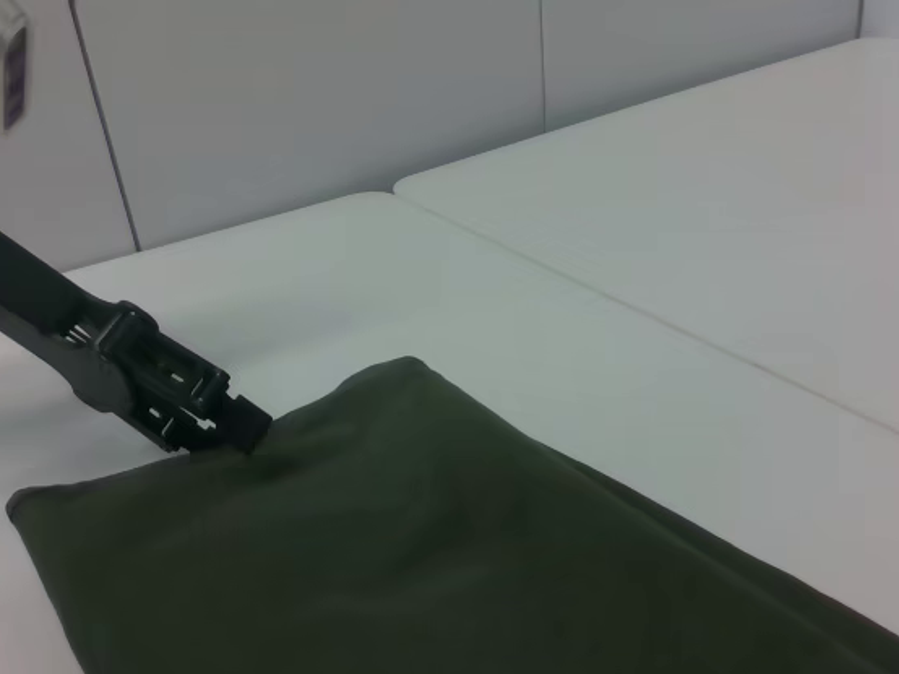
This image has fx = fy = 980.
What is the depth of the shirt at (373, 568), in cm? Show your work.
Real size ≈ 29.6 cm
Edge pixels: (36, 568), (774, 568)
Apparent size = 774 − 36 = 738 px
Depth = focal length × real size / apparent size = 980 × 29.6 / 738 = 39.3 cm
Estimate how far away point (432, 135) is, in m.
0.842
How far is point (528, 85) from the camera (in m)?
0.872
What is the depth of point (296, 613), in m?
0.374
